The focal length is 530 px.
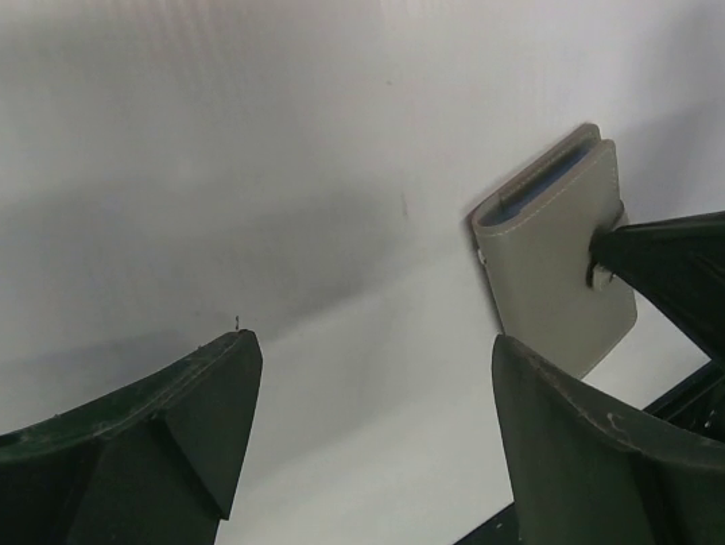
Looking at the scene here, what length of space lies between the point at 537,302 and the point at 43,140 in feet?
0.58

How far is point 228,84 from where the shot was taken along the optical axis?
143 mm

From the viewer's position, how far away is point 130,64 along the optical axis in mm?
130

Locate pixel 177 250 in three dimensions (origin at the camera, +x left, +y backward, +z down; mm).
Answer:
(52, -151, -6)

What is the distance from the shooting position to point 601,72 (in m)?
0.21

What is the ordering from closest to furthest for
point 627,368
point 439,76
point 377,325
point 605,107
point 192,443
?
point 192,443 < point 439,76 < point 377,325 < point 605,107 < point 627,368

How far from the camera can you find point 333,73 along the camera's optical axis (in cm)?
15.5

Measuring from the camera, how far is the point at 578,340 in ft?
0.79

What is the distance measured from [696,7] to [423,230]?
164 millimetres

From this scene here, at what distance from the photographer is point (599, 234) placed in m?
0.22

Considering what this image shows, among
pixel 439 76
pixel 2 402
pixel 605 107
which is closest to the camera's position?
pixel 2 402

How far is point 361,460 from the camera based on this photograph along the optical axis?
0.705 ft

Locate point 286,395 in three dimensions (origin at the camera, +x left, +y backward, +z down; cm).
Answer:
(2.7, -18.6, 4.3)

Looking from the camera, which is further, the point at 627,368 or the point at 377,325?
the point at 627,368

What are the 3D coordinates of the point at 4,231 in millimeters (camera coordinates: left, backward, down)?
(86, -129, -10)

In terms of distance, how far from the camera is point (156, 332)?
6.14 inches

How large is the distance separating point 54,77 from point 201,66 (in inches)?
1.31

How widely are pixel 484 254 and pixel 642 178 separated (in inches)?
4.12

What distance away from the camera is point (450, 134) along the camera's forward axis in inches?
7.20

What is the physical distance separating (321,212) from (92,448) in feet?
0.36

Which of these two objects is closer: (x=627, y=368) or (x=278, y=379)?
(x=278, y=379)

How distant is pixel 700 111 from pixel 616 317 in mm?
110

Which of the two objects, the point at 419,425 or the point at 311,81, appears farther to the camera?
the point at 419,425
